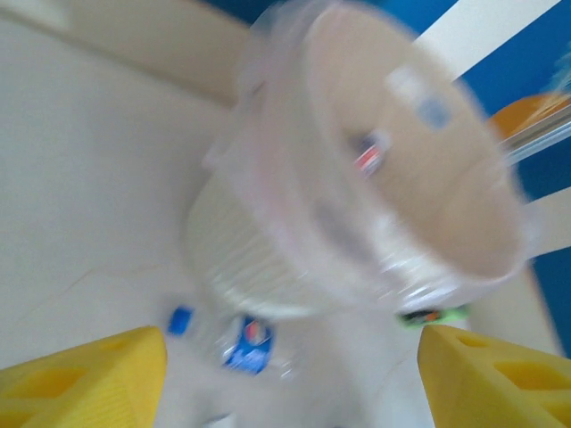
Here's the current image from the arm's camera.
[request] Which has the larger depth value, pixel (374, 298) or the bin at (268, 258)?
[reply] The bin at (268, 258) is deeper.
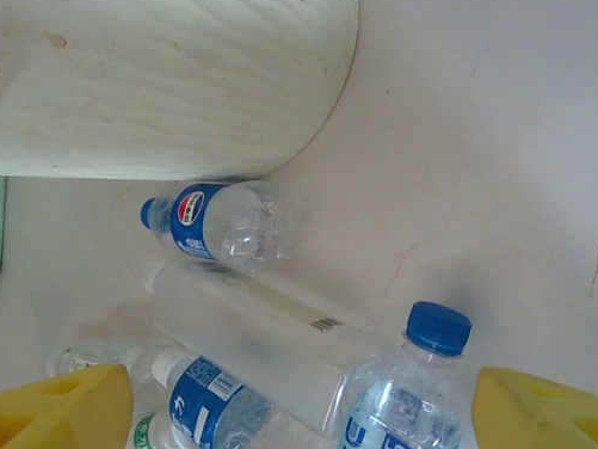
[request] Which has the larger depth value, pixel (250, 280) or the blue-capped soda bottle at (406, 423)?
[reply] Pixel (250, 280) is deeper.
